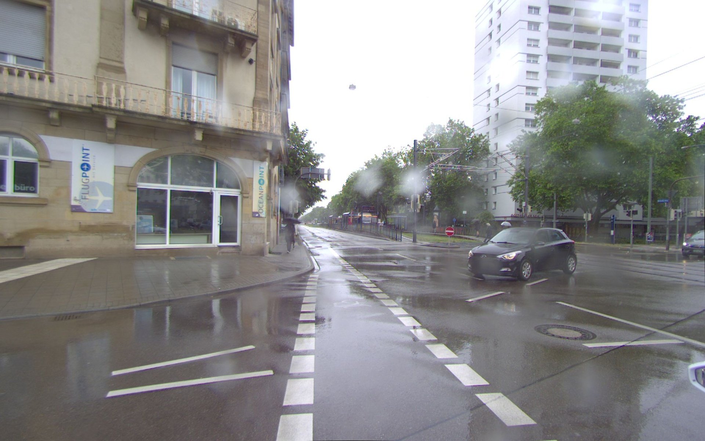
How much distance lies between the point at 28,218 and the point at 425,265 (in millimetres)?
19937

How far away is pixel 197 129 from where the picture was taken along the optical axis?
42.0 ft

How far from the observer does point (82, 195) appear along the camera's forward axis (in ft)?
38.1

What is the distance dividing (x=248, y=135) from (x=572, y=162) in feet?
141

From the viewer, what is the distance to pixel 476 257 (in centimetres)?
1077

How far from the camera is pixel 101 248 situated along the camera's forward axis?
11911 mm

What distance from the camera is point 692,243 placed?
2004 centimetres

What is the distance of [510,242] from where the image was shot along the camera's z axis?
10.5 metres

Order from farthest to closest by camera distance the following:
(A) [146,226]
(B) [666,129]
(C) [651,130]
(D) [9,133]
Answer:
(B) [666,129] > (C) [651,130] > (A) [146,226] > (D) [9,133]

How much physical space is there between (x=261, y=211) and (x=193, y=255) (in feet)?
10.2

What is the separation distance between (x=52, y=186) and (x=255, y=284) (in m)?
7.68

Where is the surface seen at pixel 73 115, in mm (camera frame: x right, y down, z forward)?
(-8903, -3275, 11443)

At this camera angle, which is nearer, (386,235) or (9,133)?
(9,133)

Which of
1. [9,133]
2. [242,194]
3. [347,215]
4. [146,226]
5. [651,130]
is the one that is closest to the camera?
[9,133]

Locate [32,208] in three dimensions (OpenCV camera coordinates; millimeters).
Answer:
(-9754, -436, 10945)

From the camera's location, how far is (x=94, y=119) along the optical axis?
11.7 metres

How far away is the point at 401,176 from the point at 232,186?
64335 mm

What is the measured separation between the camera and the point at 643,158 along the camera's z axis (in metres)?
43.3

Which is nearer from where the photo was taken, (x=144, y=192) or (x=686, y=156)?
(x=144, y=192)

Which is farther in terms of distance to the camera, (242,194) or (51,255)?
(242,194)

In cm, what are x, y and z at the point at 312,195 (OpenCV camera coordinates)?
(-539, -334, 4528)

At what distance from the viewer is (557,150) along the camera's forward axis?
1749 inches

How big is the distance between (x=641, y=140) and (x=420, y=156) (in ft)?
123
